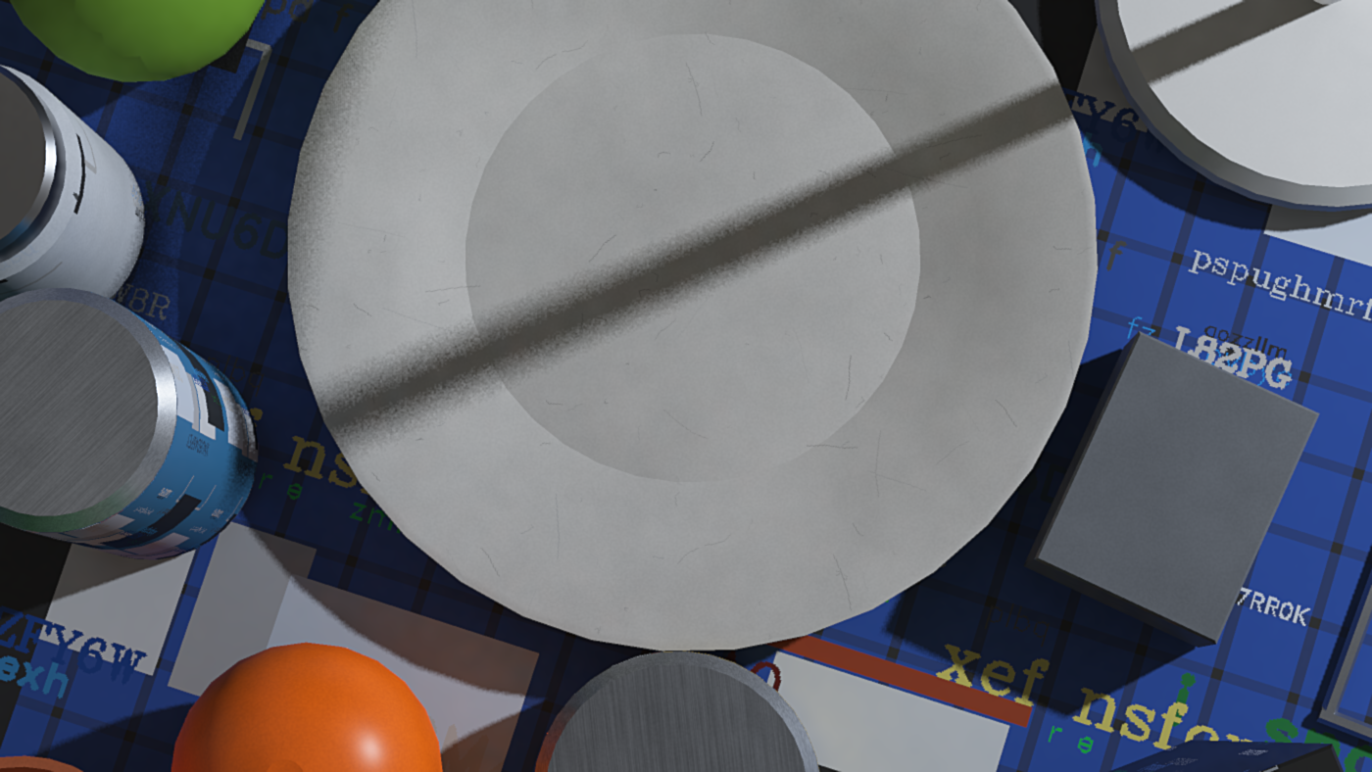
The can at [116, 429] lies at roughly 695mm from the camera.
Along the camera's viewing axis, pixel [732, 670] is 770mm out.
Looking through the camera, pixel [1277, 756] is about 618mm away.
Relative to the camera, the box at [1171, 490] sits at a depth of 772mm.
The plate at [692, 297] appears at a camera distance of 815mm.
